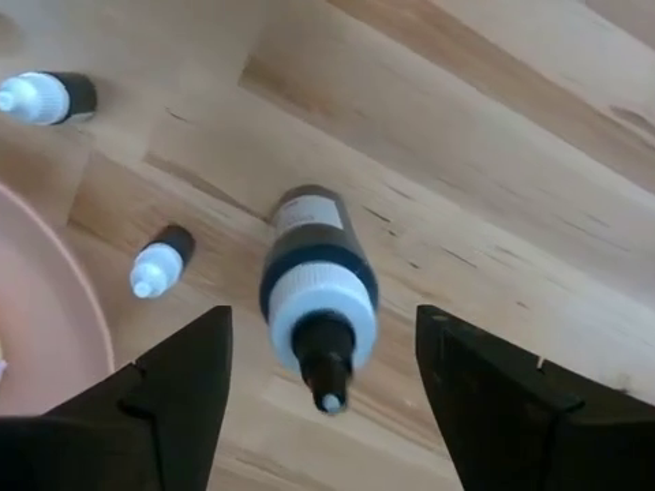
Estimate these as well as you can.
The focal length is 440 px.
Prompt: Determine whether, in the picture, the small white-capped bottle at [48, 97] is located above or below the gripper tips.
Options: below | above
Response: above

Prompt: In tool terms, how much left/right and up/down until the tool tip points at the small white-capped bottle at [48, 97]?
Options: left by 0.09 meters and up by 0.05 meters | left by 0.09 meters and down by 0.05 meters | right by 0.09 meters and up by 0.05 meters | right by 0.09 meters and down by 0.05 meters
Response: left by 0.09 meters and up by 0.05 meters

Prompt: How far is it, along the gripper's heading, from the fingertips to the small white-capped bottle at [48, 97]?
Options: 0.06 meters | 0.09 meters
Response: 0.06 meters

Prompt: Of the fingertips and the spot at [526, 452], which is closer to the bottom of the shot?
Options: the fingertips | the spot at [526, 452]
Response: the spot at [526, 452]

